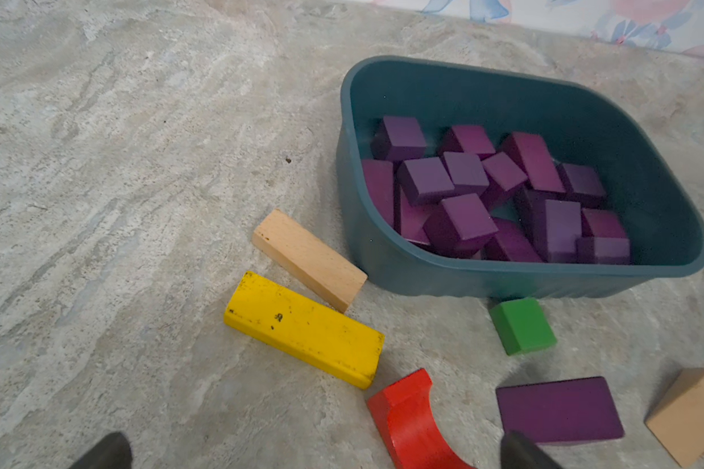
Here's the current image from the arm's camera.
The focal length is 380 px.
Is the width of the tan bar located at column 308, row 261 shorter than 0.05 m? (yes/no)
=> Yes
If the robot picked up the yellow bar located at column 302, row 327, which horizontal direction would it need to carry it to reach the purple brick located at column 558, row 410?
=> Right
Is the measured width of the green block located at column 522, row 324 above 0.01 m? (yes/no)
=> Yes
